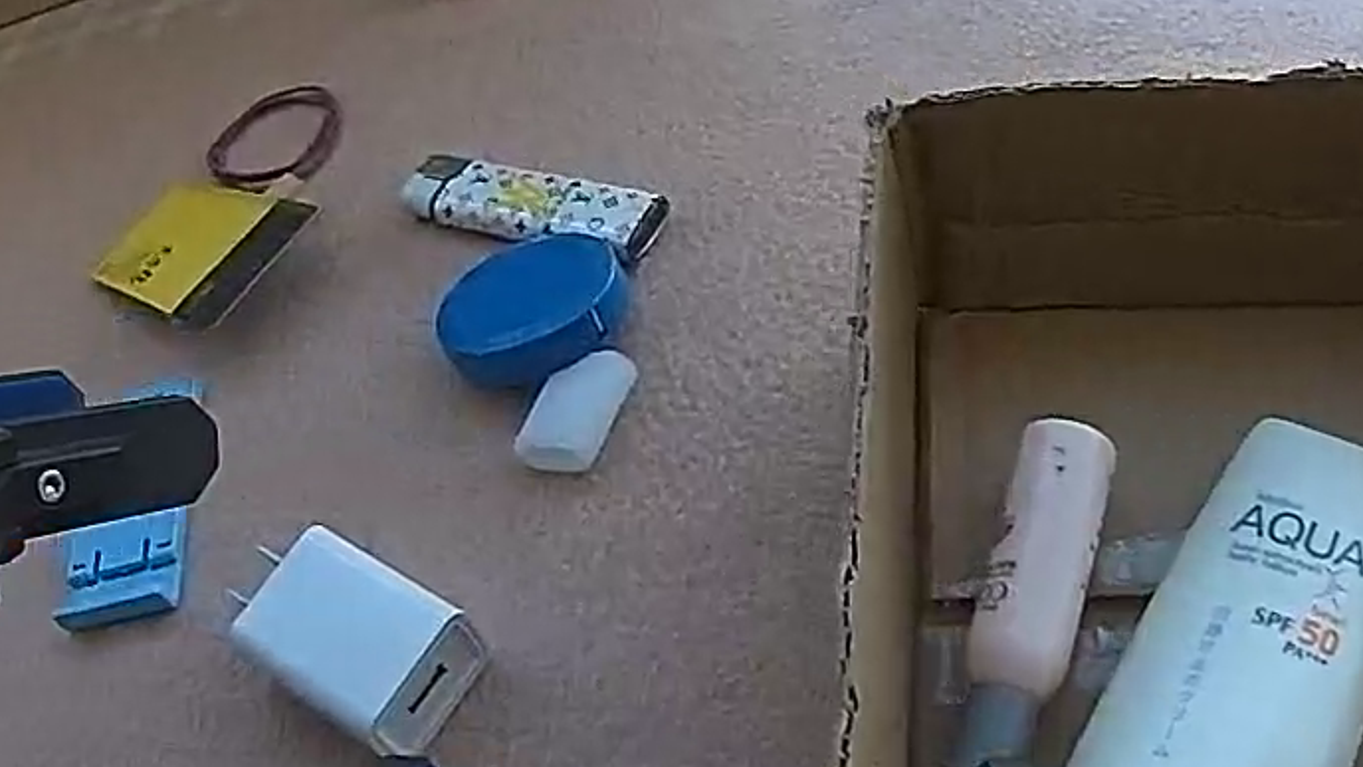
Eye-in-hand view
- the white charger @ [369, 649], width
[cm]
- 3 cm.
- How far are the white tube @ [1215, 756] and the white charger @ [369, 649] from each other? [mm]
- 165 mm.
